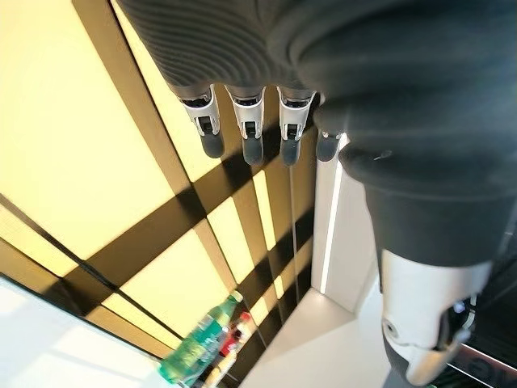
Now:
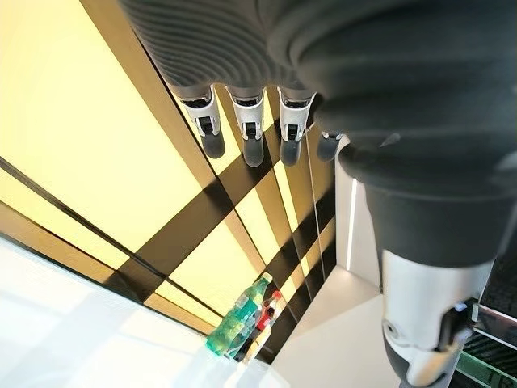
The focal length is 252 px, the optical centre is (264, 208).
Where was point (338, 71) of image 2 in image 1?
on the gripper
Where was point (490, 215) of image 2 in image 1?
on the gripper
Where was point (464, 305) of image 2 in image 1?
on the gripper
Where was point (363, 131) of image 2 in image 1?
on the gripper
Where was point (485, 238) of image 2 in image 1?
on the gripper
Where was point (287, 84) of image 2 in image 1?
on the gripper
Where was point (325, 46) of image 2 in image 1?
on the gripper
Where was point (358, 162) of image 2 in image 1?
on the gripper
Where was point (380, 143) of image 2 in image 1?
on the gripper
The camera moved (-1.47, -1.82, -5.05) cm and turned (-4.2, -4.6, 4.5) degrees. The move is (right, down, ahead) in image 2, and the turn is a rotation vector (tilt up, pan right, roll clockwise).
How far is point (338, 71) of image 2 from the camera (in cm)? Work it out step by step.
Match in image 1: it moves with the camera, so can't triangulate
Depth ≈ 5.6 cm
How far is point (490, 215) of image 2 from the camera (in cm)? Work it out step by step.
Match in image 1: it moves with the camera, so can't triangulate
Depth ≈ 6.4 cm
